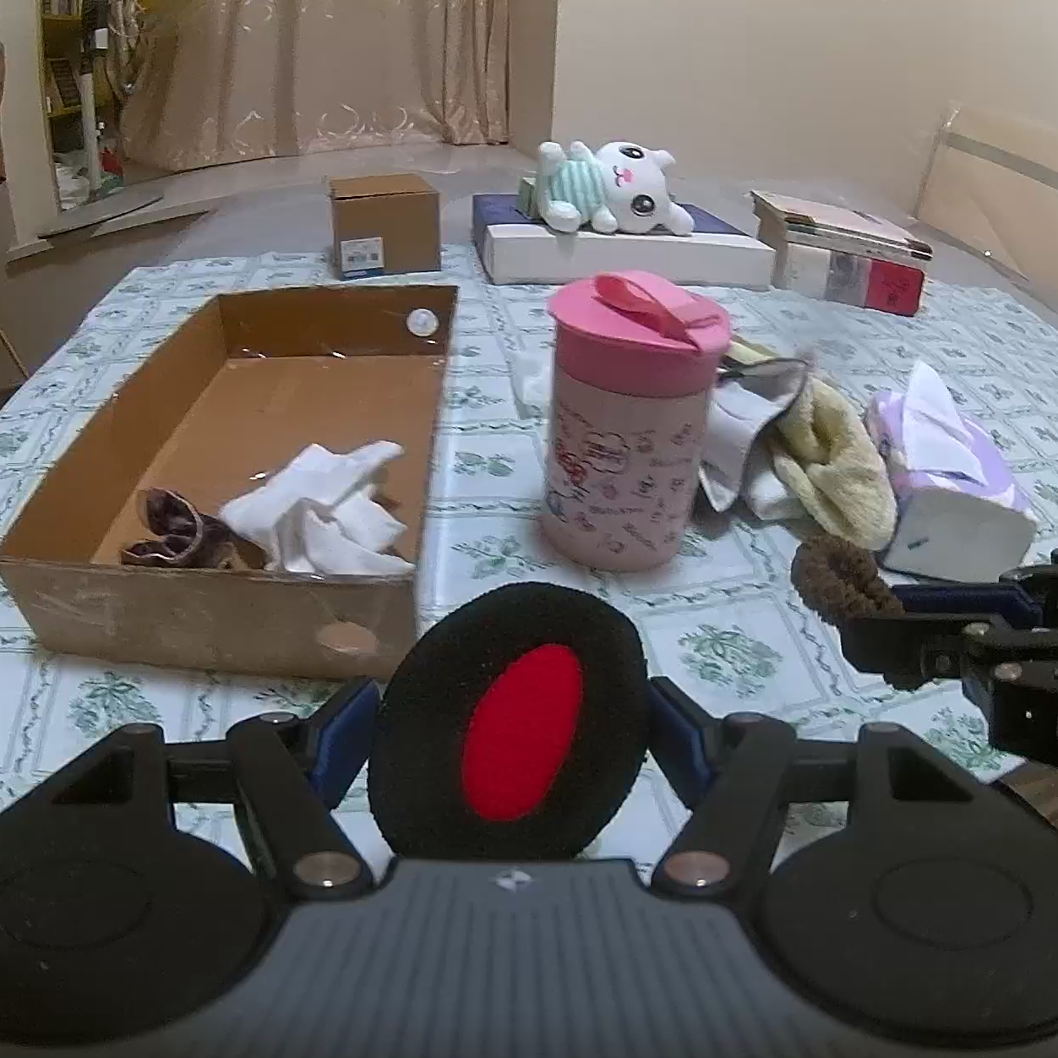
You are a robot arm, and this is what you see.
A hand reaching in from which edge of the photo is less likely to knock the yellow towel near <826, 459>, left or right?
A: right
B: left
B
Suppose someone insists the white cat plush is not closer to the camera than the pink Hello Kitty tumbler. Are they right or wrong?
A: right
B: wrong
A
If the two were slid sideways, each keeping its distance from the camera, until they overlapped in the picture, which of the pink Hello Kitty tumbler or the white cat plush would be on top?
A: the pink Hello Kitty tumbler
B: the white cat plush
A
